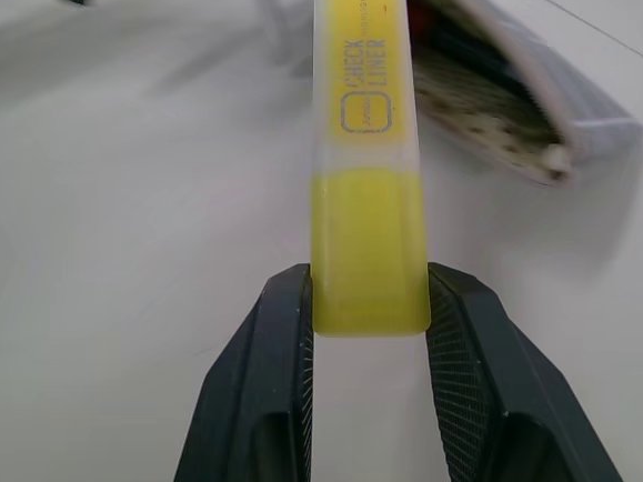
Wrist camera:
Prompt: depth from camera for point <321, 97>
Tell me briefly.
Response: It's about 105mm away.

Prompt: depth from camera for point <495, 463>
Tell me briefly.
Response: It's about 61mm away.

Prompt: depth from camera for point <435, 267>
Tell me briefly.
Response: It's about 92mm away.

Prompt: depth from camera for point <407, 112>
Tell me briefly.
Response: It's about 103mm away.

Prompt: depth from camera for point <484, 367>
Tell me briefly.
Response: It's about 62mm away.

Prompt: depth from camera for point <463, 364>
Tell me briefly.
Response: It's about 67mm away.

